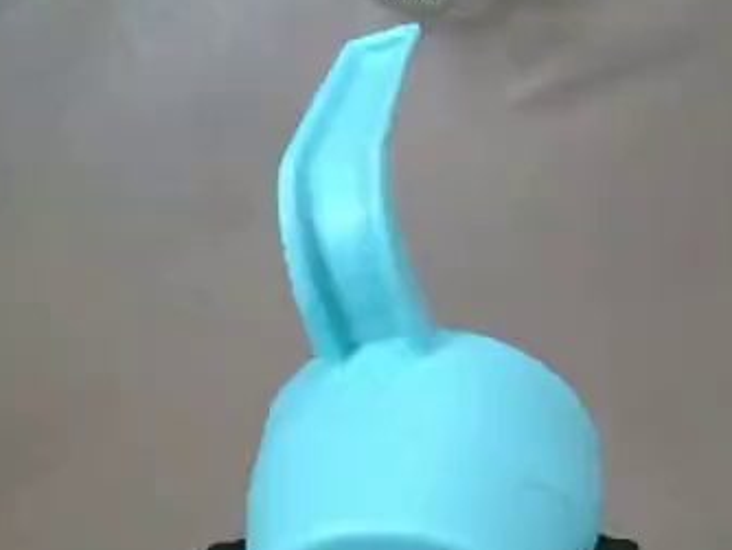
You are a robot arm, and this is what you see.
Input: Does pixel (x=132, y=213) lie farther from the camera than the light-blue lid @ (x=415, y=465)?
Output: Yes
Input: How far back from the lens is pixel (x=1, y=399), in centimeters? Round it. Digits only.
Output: 49
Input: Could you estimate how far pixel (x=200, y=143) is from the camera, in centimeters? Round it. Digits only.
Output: 46
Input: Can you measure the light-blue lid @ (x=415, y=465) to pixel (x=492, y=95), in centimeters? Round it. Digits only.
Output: 31
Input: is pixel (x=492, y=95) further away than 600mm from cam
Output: No
